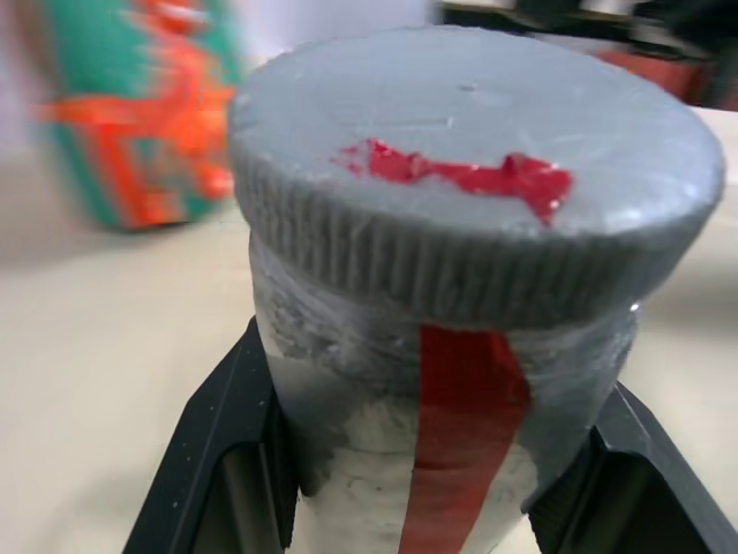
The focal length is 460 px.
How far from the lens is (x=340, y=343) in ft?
0.17

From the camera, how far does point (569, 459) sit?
0.06 metres

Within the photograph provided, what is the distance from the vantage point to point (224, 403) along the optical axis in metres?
0.06

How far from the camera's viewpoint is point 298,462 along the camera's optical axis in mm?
68

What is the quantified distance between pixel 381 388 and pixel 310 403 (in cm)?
1.1

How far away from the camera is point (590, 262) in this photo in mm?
46

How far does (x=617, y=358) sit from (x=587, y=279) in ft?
0.05

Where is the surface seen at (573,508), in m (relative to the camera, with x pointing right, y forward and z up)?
(0.029, 0.063, -0.032)

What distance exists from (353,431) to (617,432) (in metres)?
0.04

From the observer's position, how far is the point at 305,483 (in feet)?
0.23

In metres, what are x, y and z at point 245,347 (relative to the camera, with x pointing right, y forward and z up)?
(-0.020, 0.072, -0.011)

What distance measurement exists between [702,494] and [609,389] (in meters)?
0.02

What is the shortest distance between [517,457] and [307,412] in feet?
0.09

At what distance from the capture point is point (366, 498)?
0.06 metres

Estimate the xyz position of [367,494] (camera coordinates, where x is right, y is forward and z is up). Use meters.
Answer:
(0.000, 0.061, -0.029)

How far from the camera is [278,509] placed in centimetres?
6.5

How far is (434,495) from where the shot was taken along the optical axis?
59mm
